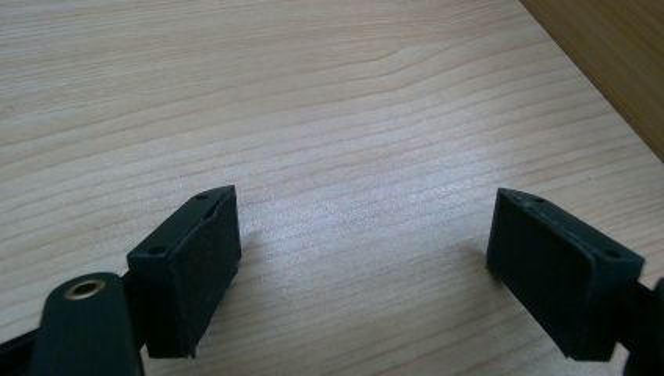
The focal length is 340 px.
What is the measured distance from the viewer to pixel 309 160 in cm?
12.1

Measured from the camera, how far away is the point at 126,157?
0.396ft

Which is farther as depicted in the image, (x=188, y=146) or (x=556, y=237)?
(x=188, y=146)

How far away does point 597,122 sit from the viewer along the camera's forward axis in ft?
0.428

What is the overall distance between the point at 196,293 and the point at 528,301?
0.072 meters

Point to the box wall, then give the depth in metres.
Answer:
[611, 63], 0.130 metres

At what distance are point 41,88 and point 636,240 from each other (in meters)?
0.224

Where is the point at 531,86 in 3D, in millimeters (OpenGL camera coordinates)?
(82, 42, -139)

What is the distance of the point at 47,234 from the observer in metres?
0.106

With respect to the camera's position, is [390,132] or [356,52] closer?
[390,132]

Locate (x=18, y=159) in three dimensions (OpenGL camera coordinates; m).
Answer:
(-0.111, 0.010, -0.120)

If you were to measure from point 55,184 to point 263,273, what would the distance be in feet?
0.262

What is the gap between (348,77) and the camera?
0.141 meters

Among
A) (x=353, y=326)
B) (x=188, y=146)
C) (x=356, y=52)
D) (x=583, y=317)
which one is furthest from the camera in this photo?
(x=356, y=52)

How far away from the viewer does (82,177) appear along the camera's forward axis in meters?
0.116

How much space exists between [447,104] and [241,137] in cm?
8.1

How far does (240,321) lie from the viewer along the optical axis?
95 millimetres

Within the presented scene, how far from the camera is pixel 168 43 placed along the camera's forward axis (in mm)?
150
